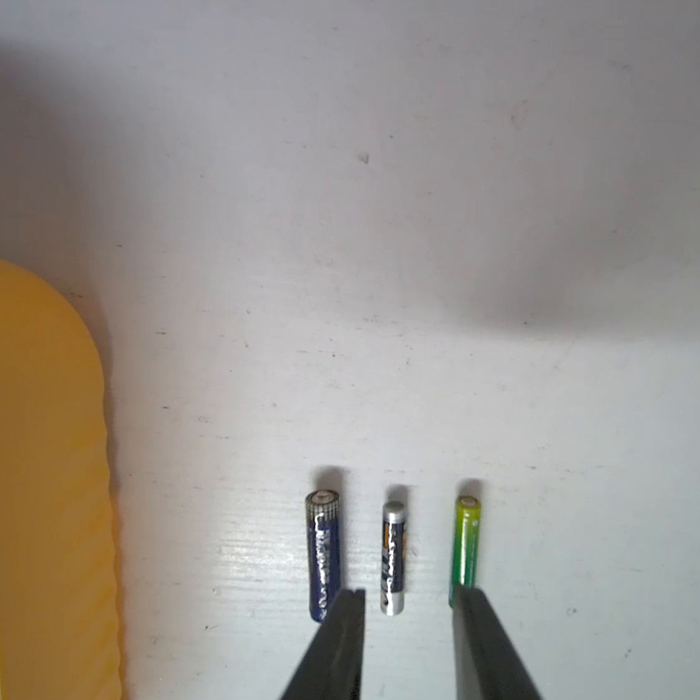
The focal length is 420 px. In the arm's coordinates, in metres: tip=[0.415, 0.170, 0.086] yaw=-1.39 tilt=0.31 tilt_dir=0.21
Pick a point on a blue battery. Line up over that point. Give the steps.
Blue battery: pixel (323, 516)
Spot straight below the gripper: (406, 478)
Gap right in the picture ≈ -0.030 m
Gap up in the picture ≈ -0.009 m
Picture right, in the arm's axes = (cos(yaw), sin(yaw)) = (cos(-1.39), sin(-1.39)) = (0.180, -0.984)
Picture up, in the arm's axes = (-sin(yaw), cos(yaw)) = (0.984, 0.180)
Move = gap right × picture right + gap up × picture up = -0.030 × (0.180, -0.984) + (-0.009) × (0.984, 0.180) = (-0.014, 0.028) m
Target = tip + move = (0.415, 0.170) + (-0.014, 0.028) = (0.401, 0.198) m
Length of the move = √((-0.014)² + 0.028²) = 0.031 m
Lined up to begin with (within 0.02 m)? 0.031 ≥ 0.02, so no
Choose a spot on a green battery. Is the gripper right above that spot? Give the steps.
Green battery: pixel (468, 505)
Spot straight below the gripper: (406, 478)
Gap right in the picture ≈ 0.024 m
Gap up in the picture ≈ -0.006 m
Picture right, in the arm's axes = (cos(yaw), sin(yaw)) = (cos(-1.39), sin(-1.39)) = (0.180, -0.984)
Picture up, in the arm's axes = (-sin(yaw), cos(yaw)) = (0.984, 0.180)
Move = gap right × picture right + gap up × picture up = 0.024 × (0.180, -0.984) + (-0.006) × (0.984, 0.180) = (-0.002, -0.025) m
Target = tip + move = (0.415, 0.170) + (-0.002, -0.025) = (0.413, 0.145) m
Length of the move = √((-0.002)² + (-0.025)²) = 0.025 m
Lined up (within 0.02 m)? 0.025 ≥ 0.02, so no
